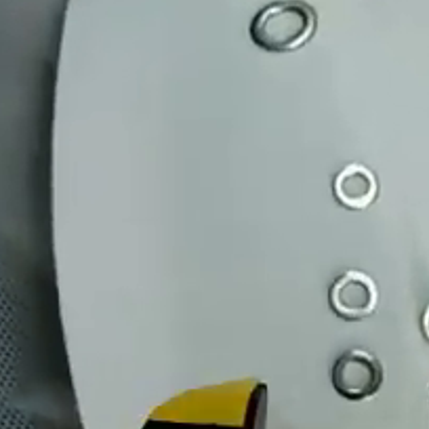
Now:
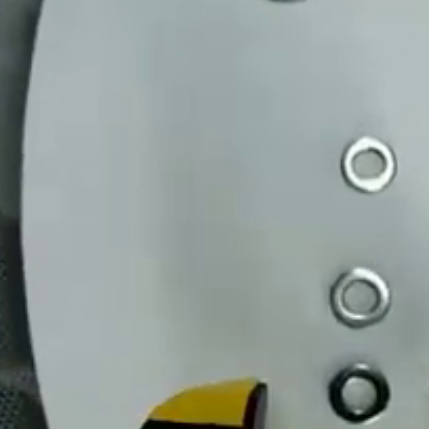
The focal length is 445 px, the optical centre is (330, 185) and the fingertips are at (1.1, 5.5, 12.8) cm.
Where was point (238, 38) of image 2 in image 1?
[236, 83]
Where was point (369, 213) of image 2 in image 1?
[357, 226]
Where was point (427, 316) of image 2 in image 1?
[412, 308]
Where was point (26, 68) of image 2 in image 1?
[48, 114]
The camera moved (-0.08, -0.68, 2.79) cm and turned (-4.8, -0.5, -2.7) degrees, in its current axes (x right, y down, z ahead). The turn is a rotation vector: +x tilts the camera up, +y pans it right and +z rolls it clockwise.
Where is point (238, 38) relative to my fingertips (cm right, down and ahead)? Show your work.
Same point in image 1: (236, 83)
Lens distortion: too large to triangulate
Estimated depth: about 17.5 cm
Right of the camera: about -3.8 cm
Down from the camera: about -6.1 cm
Offset = (right, down, depth) - fingertips = (-3.8, -6.1, 17.5) - (1.1, 5.5, 12.8) = (-4.9, -11.6, 4.7) cm
If I closed now, would that point be between the fingertips? no
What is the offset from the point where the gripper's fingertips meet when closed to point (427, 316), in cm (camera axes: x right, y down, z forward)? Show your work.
Same point in image 1: (412, 308)
Lens distortion: small
Corrected for the turn = (412, 308) rotated by (4.8, 0.5, 2.7) degrees = (409, 273)
Parallax in y = 273 - 316 = -43 px
Pixels from centre = 273 - 185 = 88 px
Depth = (focal length * move down - pixels from centre * move ahead) / parallax = (445 * (-0.68) - 88 * 2.79) / (-43) = (-302.6 - 245.52) / (-43) = -548.12 / (-43) = 12.7 cm
Right of the camera: about 2.9 cm
Down from the camera: about 4.0 cm
Offset = (right, down, depth) - fingertips = (2.9, 4.0, 12.7) - (1.1, 5.5, 12.8) = (1.8, -1.5, -0.1) cm
If I closed now, would that point be between the fingertips? maybe
